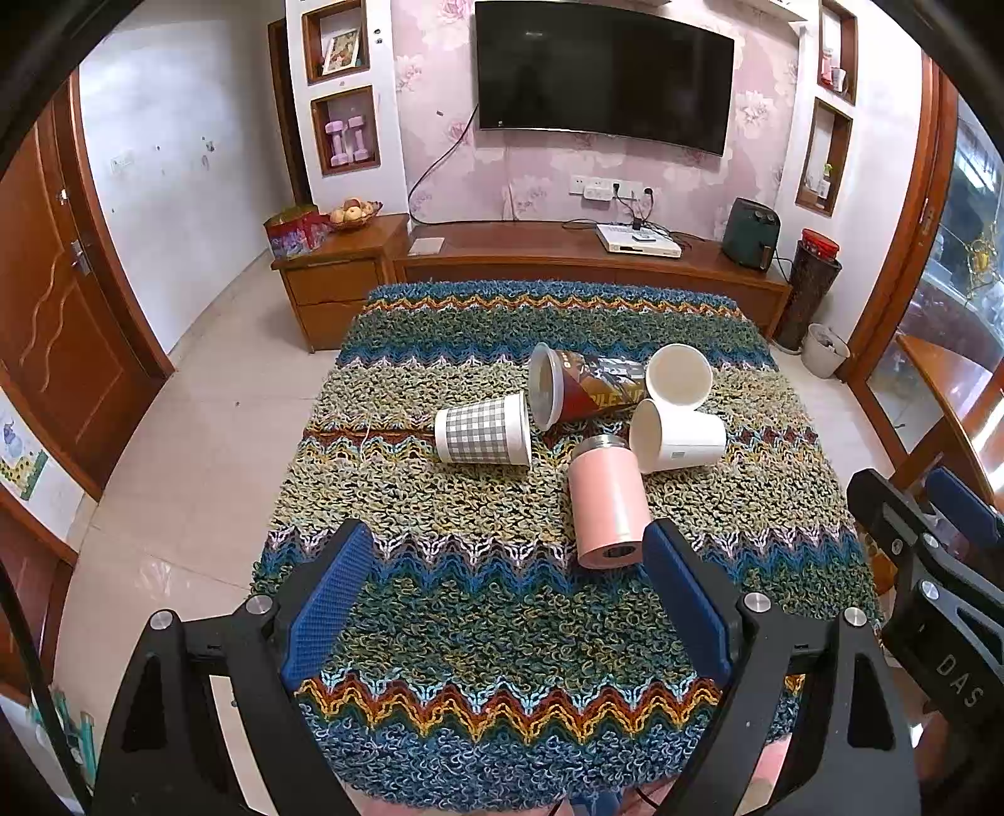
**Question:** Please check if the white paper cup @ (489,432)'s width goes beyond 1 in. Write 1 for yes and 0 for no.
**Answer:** 1

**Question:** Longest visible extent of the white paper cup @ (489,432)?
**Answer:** 0.088 m.

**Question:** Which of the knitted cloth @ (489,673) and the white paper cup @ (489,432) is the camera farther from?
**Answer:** The white paper cup is deeper.

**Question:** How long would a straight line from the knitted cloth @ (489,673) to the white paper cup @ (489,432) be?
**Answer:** It comes to 0.206 m.

